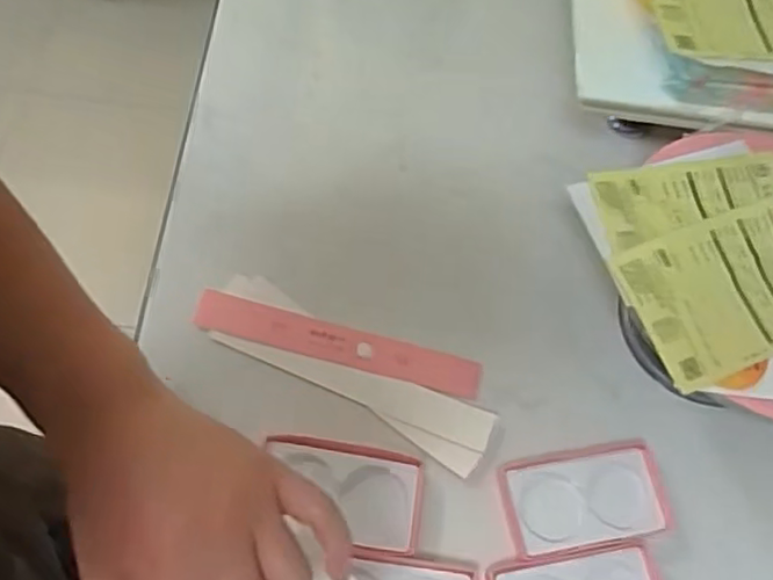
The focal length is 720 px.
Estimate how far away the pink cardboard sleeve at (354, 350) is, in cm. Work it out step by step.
Endpoints: (198, 307), (479, 383)
Real span ~ 28.3 cm
Span in the image = sqrt((479 - 198)**2 + (383 - 307)**2) = 291 px
Depth = focal length * real span / span in the image = 720 * 28.3 / 291 = 70.0 cm
